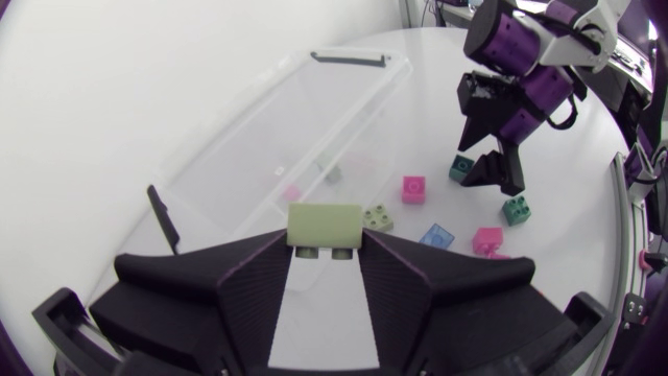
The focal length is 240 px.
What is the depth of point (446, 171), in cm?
32.0
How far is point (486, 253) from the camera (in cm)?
22.0
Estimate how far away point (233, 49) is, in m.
0.526
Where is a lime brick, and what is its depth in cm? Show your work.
Position in the image: (325, 224)
Edge pixels: (324, 247), (325, 203)
Size in the image = √((325 - 324)² + (247 - 203)²) = 44 px
Actual size ≈ 1.9 cm
Distance from the camera = focal length · actual size / size in the image = 240 · 1.9 / 44 = 10.4 cm
